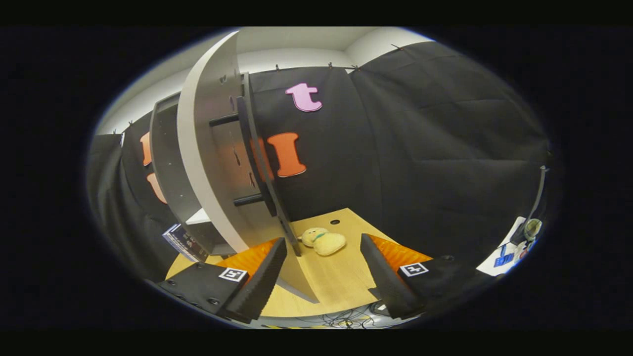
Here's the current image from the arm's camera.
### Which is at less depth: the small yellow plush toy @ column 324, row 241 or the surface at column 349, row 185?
The small yellow plush toy @ column 324, row 241.

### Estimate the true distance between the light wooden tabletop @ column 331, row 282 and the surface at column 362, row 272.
About 12.3 centimetres.

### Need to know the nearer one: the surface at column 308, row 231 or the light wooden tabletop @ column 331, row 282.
The light wooden tabletop @ column 331, row 282.

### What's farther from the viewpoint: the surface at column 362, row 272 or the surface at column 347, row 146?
The surface at column 347, row 146.

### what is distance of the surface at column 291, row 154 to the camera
About 94.6 centimetres.

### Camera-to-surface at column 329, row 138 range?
About 98.0 centimetres.

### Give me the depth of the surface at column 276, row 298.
About 39.9 centimetres.

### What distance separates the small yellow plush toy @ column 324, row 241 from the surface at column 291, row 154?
About 60.0 centimetres.

